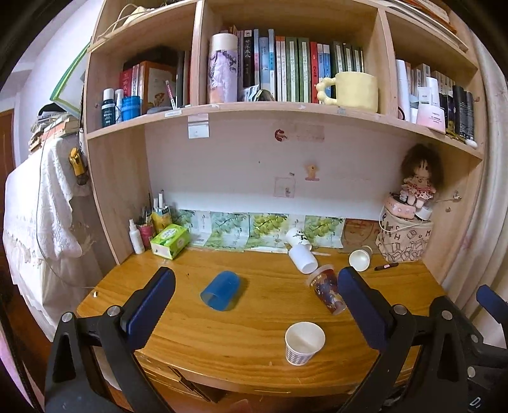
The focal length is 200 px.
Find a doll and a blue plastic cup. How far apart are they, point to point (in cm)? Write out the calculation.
Doll: at (419, 184), depth: about 47.8 cm
Blue plastic cup: at (221, 294), depth: about 42.3 cm
Gap in the image plane: about 69.3 cm
Depth gap = 47.8 - 42.3 = 5.5 cm
Distance = sqrt(gap in the image plane^2 + depth gap^2) = sqrt(69.3^2 + 5.5^2) = 69.5 cm
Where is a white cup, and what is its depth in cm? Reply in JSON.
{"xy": [303, 258], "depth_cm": 54.8}
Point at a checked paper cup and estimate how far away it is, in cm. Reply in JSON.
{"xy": [303, 342], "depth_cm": 28.3}
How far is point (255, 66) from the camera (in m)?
0.380
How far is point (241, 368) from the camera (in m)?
0.290
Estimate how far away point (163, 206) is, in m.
0.694
